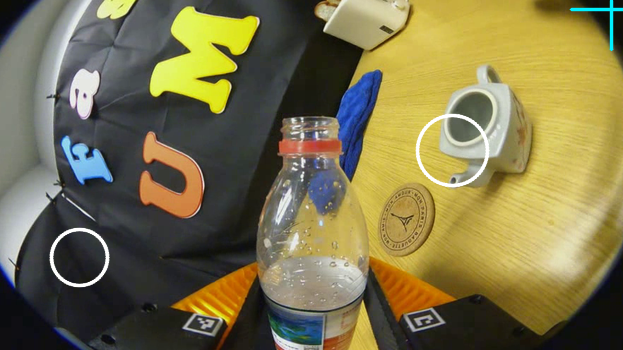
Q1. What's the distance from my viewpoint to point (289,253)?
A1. 98 mm.

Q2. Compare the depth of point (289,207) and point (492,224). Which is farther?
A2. Point (492,224).

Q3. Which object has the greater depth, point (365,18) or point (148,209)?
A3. Point (148,209).

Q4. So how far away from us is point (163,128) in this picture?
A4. 591 mm.

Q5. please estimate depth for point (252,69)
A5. 543 mm.

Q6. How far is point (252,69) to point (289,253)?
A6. 596 mm.

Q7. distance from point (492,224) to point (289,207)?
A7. 170 mm.

